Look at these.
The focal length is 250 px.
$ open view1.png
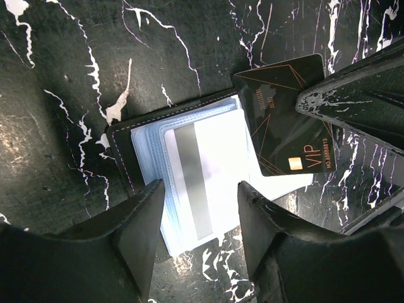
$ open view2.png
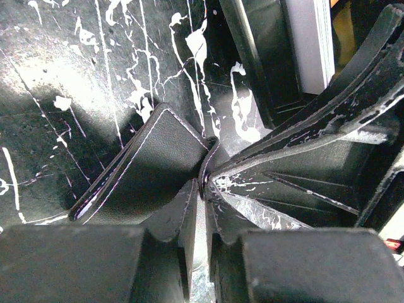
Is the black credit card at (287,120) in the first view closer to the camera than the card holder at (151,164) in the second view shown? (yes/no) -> No
